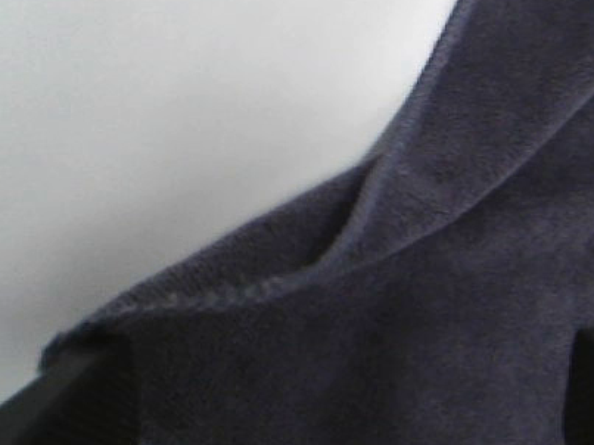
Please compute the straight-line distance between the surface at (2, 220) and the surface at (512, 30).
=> Roughly 16.3 centimeters.
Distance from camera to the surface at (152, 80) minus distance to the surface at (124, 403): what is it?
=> The gap is 6.8 centimeters.
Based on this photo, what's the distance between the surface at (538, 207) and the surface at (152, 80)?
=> I get 12.9 centimeters.
